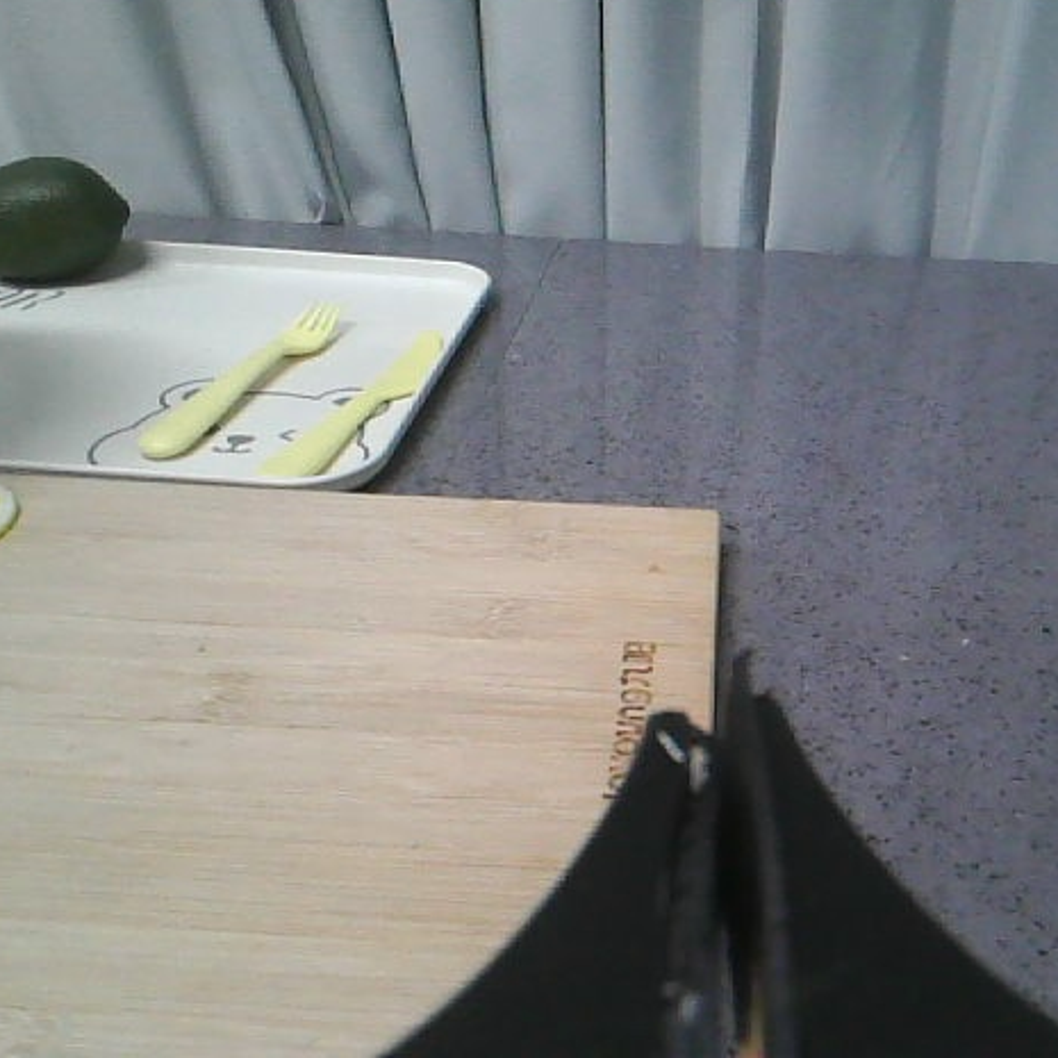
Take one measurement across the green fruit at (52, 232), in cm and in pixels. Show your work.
Actual span ≈ 6.6 cm
Edge pixels: (52, 158), (52, 280)
Span in the image = 280 - 158 = 122 px
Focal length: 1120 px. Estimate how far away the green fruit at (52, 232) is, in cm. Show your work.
Distance = focal length · actual span / span in the image = 1120 · 6.6 / 122 = 60.6 cm
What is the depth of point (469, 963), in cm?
25.7
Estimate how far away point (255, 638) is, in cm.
35.4
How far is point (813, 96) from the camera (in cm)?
70.3
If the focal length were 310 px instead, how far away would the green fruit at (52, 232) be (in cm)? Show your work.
Distance = focal length · actual span / span in the image = 310 · 6.6 / 122 = 16.8 cm
